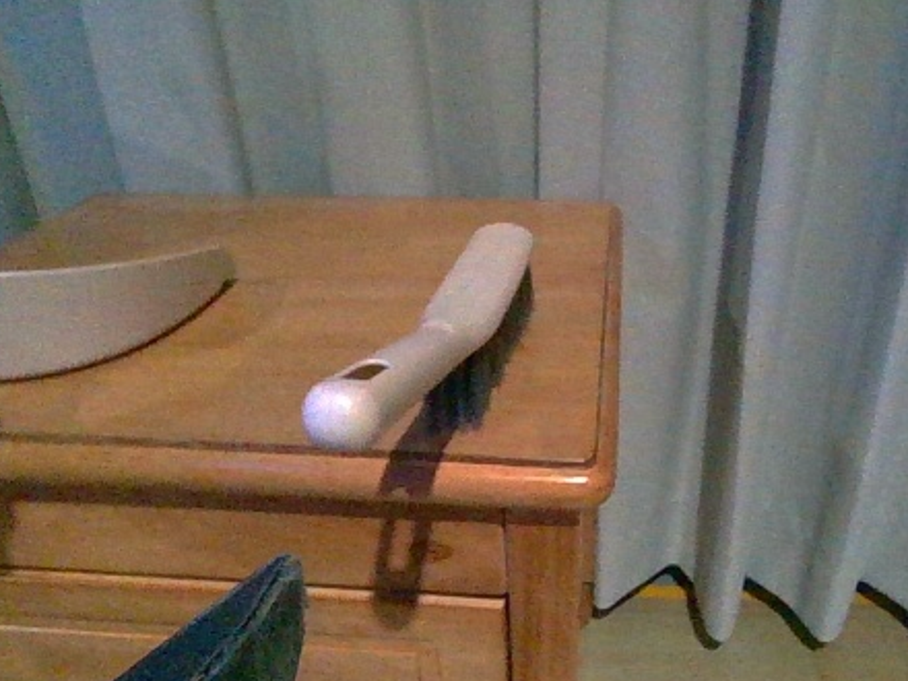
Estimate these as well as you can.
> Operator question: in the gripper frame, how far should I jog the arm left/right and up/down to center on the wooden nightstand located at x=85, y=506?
To center the wooden nightstand located at x=85, y=506 on the tool axis, the gripper moves 26.9 cm left and 19.9 cm down.
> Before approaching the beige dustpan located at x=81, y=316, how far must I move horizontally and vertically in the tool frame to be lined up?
Aligning the claw with the beige dustpan located at x=81, y=316 in the gripper's frame takes 27.5 cm left and 11.3 cm down.
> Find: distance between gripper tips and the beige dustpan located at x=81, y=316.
The fingertips are 44.8 cm from the beige dustpan located at x=81, y=316.
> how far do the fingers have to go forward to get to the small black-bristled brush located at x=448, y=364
23.1 cm from the fingertips.
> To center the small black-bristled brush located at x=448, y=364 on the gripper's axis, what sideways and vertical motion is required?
To center the small black-bristled brush located at x=448, y=364 on the tool axis, the gripper moves 5.8 cm left and 8.9 cm down.
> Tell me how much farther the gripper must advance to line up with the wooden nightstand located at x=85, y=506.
Still 27.7 cm.
